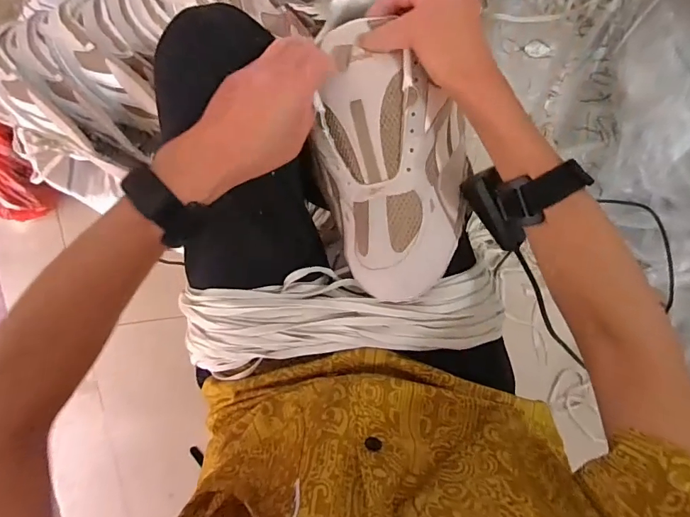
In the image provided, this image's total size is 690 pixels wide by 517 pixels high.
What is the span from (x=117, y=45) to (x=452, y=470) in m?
0.56

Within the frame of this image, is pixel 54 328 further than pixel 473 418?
No

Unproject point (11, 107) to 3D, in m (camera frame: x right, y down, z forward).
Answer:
(-0.402, -0.183, 0.518)

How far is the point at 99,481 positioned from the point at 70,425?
13.4 centimetres

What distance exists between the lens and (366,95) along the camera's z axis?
13.54 inches

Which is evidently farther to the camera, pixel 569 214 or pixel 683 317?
pixel 683 317

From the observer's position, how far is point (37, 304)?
0.24 metres

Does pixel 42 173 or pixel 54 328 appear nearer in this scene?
pixel 54 328

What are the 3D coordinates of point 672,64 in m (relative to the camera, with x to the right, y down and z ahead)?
(0.436, -0.258, 0.572)

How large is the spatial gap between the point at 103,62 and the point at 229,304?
13.91 inches

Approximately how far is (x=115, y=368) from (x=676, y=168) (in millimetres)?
1004

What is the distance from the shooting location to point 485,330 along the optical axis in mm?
396

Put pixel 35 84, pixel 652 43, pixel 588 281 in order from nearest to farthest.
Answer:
pixel 588 281 → pixel 35 84 → pixel 652 43

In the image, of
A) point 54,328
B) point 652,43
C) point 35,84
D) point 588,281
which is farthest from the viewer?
point 652,43

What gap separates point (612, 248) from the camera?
0.895 ft

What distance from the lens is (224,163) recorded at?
0.28m

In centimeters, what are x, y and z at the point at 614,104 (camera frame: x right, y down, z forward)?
(40.1, -23.0, 63.9)

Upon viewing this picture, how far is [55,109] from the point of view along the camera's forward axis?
0.51m

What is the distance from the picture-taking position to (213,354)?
0.39m

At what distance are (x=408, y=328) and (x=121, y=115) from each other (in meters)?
0.44

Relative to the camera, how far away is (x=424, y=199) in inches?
14.09

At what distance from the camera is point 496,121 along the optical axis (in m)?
0.30

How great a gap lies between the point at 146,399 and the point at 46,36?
0.66 meters
